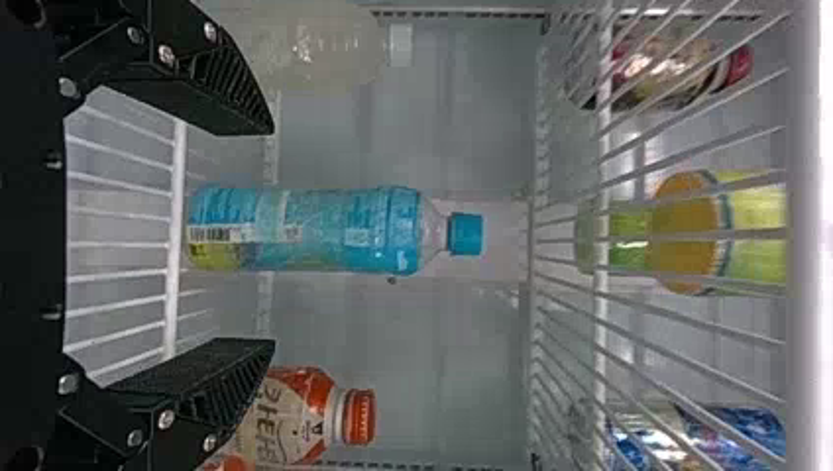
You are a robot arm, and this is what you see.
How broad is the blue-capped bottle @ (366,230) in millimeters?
Probably around 54mm.
